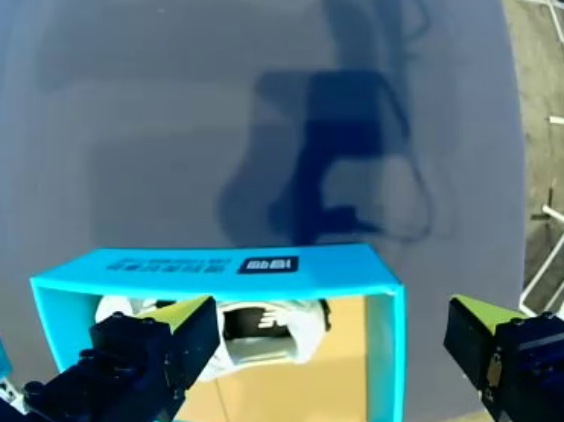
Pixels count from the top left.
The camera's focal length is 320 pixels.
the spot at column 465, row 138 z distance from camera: 0.346 m
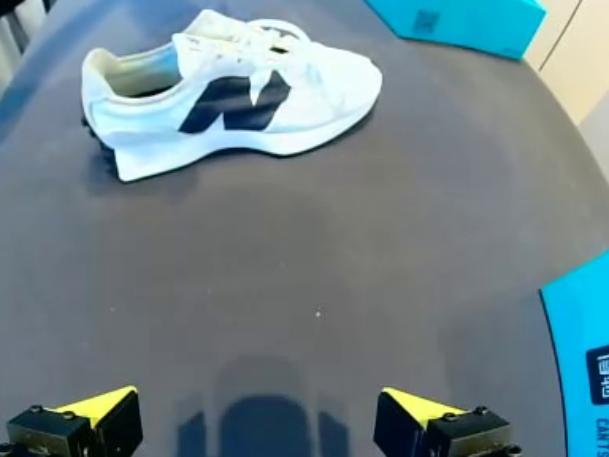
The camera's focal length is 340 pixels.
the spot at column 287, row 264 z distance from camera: 0.268 m
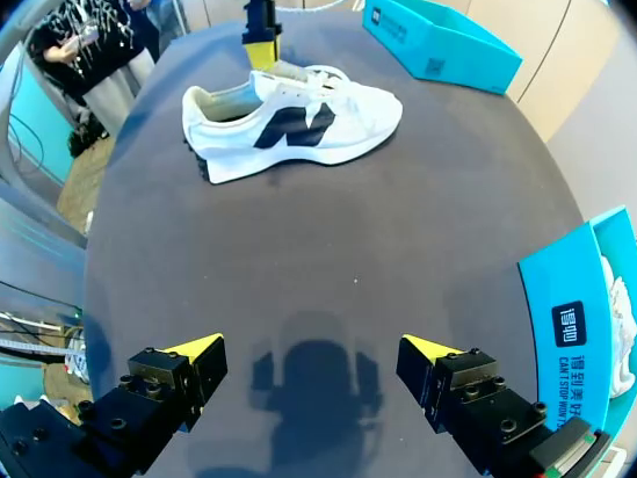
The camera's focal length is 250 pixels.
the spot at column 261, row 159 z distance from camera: 0.287 m
